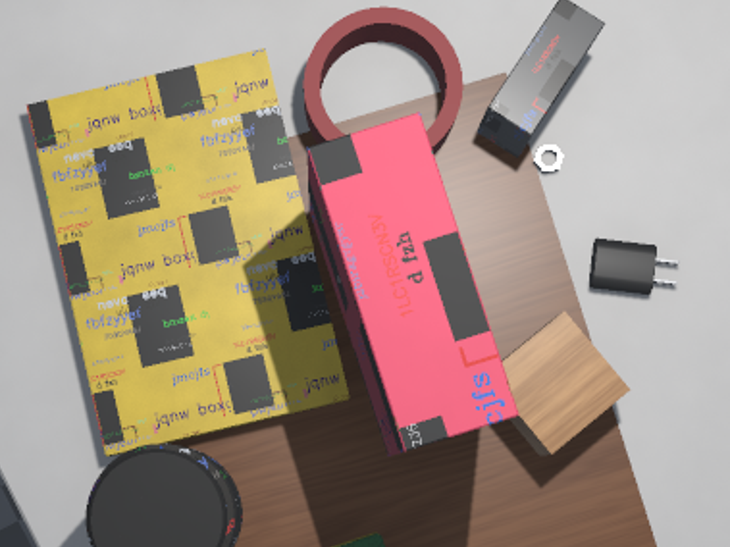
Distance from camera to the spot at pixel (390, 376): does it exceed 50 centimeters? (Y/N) Y.
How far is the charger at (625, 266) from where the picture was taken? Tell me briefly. The charger at (625, 266) has a depth from the camera of 113.9 centimeters.
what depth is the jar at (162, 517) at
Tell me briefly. From the viewpoint of this photo, the jar at (162, 517) is 99.6 centimeters away.
